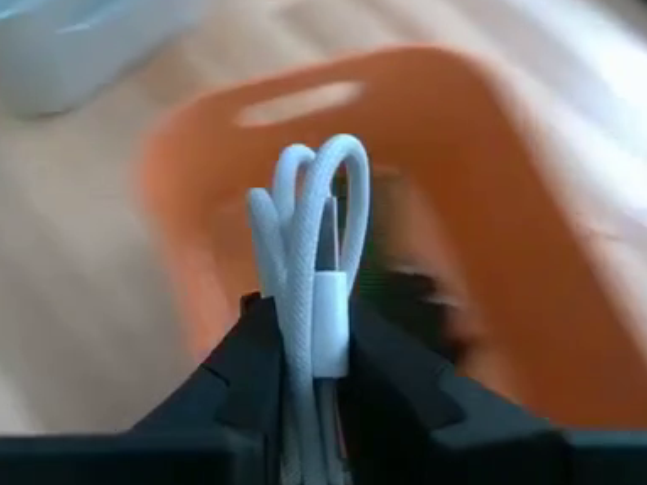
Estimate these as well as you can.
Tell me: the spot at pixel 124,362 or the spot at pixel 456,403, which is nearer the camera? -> spot at pixel 456,403
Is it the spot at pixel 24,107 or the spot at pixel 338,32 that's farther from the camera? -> spot at pixel 338,32
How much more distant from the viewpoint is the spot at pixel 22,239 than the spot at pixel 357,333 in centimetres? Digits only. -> 14.9
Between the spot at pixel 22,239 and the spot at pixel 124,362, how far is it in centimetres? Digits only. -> 7.5
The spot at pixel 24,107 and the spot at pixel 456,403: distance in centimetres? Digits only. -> 25.8
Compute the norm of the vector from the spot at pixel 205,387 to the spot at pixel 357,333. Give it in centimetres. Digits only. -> 2.9
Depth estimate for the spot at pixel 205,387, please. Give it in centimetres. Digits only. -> 6.8
